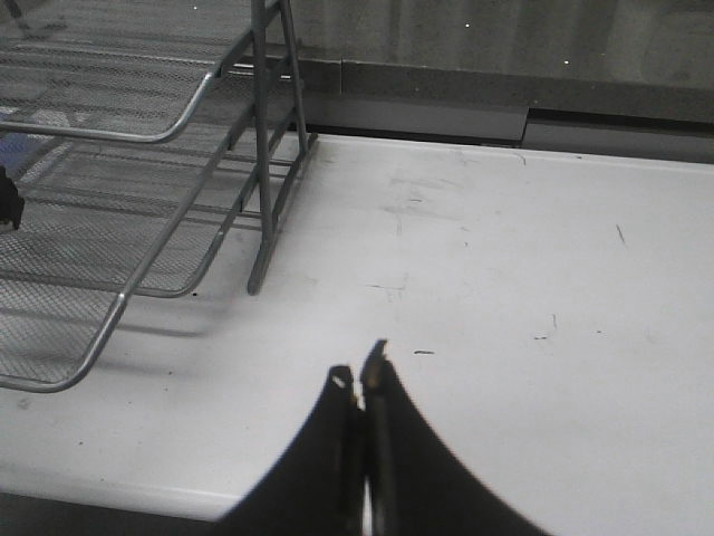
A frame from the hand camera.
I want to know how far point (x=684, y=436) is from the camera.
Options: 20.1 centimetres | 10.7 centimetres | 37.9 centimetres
37.9 centimetres
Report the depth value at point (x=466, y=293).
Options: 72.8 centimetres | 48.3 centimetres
48.3 centimetres
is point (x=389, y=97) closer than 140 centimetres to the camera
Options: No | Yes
Yes
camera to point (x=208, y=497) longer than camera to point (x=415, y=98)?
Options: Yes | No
No
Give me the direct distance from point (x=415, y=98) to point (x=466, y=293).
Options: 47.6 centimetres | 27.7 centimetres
27.7 centimetres
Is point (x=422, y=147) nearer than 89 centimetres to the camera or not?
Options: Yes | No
Yes
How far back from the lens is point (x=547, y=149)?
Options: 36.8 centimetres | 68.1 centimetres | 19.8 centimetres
68.1 centimetres
